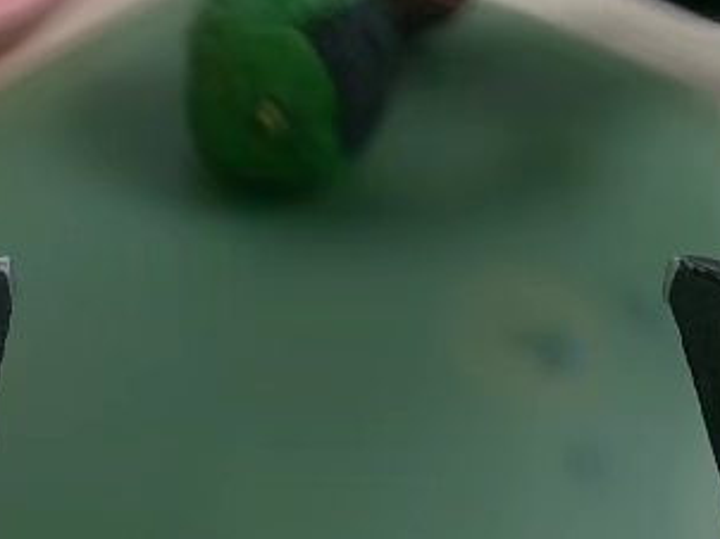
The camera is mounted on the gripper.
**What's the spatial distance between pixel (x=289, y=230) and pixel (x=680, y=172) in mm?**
136 millimetres

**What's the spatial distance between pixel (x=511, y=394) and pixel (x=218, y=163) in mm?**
87 millimetres

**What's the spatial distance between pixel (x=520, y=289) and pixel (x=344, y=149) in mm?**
56 millimetres

